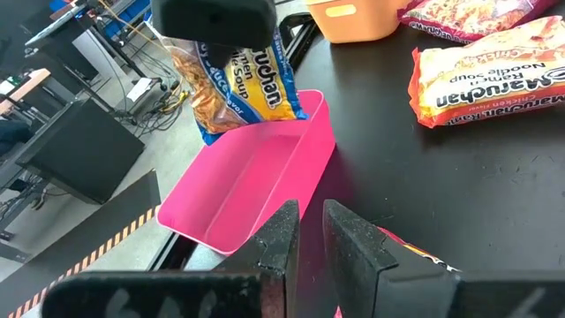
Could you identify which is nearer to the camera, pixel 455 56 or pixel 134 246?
pixel 455 56

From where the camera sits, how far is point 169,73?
3077 mm

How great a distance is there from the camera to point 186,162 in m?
2.03

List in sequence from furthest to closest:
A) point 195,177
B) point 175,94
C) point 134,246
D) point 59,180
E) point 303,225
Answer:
point 175,94 > point 59,180 > point 134,246 > point 195,177 > point 303,225

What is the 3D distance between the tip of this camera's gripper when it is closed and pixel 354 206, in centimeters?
17.2

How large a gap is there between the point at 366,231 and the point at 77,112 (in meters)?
2.47

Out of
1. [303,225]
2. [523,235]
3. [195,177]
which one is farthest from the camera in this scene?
[195,177]

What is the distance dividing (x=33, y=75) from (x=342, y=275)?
281.2 cm

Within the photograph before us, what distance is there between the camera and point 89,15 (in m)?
2.46

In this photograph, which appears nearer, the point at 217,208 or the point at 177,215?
the point at 177,215

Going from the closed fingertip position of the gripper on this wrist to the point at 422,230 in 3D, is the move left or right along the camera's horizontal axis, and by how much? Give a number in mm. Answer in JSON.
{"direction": "right", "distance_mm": 101}

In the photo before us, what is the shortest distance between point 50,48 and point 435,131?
10.503 feet

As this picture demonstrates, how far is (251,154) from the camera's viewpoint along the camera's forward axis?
14.99 inches

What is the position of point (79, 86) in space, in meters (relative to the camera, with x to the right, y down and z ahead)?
(-1.973, -0.721, 2.713)

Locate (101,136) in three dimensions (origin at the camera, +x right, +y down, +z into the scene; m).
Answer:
(-1.388, -0.189, 2.142)

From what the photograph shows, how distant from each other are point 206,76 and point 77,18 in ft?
9.85

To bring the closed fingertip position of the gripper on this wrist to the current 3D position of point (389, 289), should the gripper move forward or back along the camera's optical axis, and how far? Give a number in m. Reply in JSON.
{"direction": "back", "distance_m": 0.057}

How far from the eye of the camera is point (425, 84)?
0.936 feet

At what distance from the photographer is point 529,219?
0.20 meters

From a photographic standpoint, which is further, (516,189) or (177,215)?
(177,215)

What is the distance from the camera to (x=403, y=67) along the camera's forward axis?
0.36m

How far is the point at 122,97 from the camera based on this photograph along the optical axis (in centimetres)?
298.8

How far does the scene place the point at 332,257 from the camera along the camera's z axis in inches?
3.54

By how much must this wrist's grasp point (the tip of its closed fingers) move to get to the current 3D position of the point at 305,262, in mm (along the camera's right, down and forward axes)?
(8, 72, 148)

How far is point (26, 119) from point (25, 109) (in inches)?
3.30

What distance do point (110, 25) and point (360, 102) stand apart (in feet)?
11.30

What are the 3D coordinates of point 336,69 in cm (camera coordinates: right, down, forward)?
(7.6, -13.5, 42.0)
